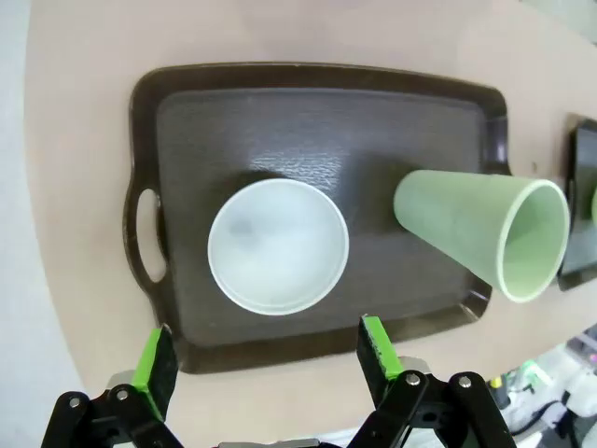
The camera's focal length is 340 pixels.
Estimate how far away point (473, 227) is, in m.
0.209
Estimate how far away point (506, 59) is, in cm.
33.3
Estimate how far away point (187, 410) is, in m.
0.360
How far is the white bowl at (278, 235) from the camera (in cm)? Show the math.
True size ≈ 11.6 cm
Opposite edges: (208, 247), (348, 247)
Size in the image = 348 − 208 = 140 px
Depth = focal length × true size / size in the image = 340 × 11.6 / 140 = 28.2 cm
